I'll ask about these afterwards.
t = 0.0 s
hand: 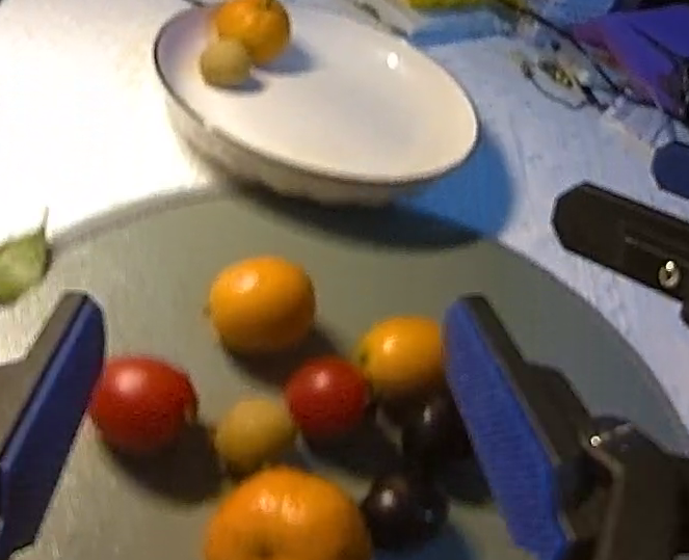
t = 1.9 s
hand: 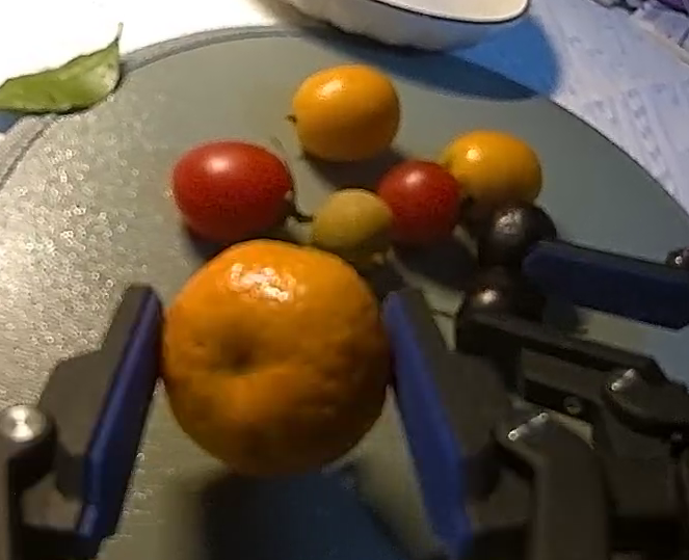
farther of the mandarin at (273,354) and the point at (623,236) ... The point at (623,236)
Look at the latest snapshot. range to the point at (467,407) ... 4 inches
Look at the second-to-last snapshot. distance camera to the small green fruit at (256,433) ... 7 inches
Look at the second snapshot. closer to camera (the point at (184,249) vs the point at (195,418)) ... The point at (195,418)
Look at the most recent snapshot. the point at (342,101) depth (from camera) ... 8 inches
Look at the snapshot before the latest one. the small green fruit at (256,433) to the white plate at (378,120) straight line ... 9 inches
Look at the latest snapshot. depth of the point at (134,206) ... 7 inches
